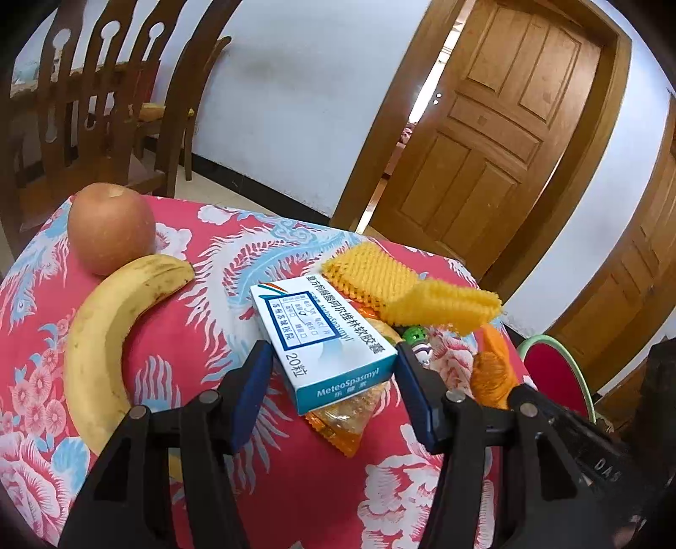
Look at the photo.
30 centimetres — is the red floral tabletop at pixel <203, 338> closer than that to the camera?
yes

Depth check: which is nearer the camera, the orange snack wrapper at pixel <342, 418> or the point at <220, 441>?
the point at <220, 441>

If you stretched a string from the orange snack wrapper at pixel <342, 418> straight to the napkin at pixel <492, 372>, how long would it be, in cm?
around 9.5 centimetres

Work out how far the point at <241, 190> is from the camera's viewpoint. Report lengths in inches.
around 55.0 inches

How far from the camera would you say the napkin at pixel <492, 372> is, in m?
around 0.131 metres

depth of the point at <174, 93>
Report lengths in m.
around 0.289 metres

